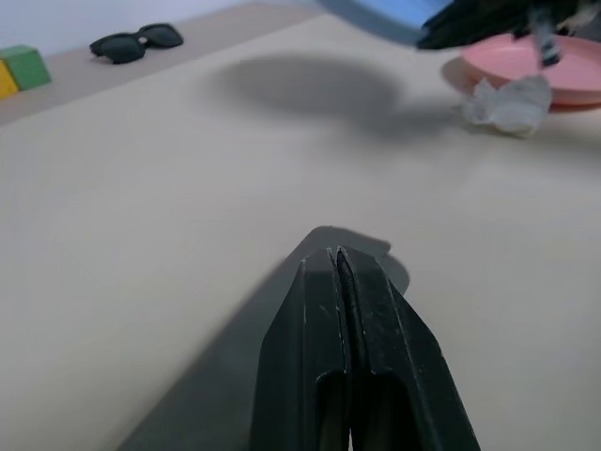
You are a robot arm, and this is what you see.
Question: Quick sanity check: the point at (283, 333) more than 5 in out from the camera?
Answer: nope

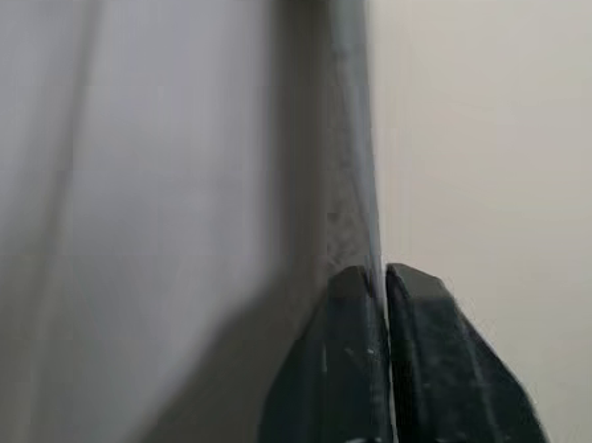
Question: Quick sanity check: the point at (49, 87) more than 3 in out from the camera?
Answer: yep

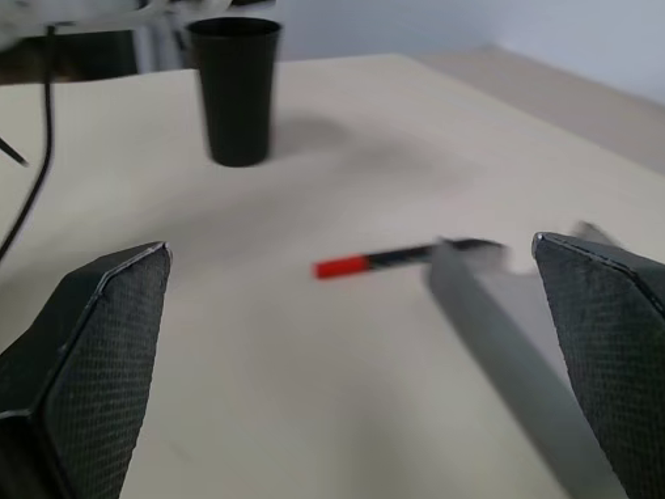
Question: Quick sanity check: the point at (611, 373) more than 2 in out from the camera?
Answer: yep

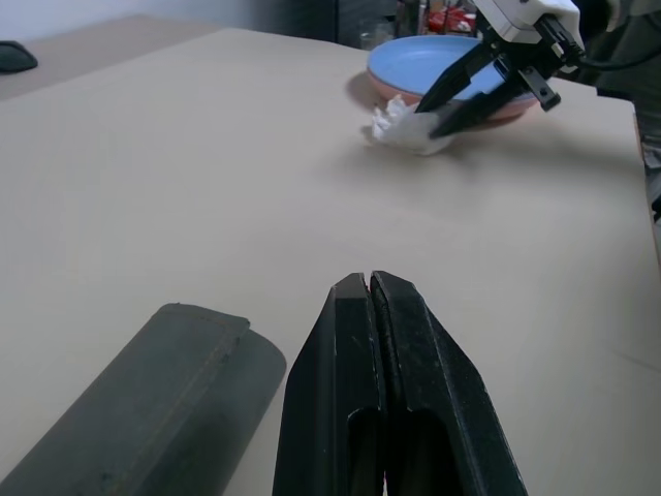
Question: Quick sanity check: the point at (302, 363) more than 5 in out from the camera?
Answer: nope

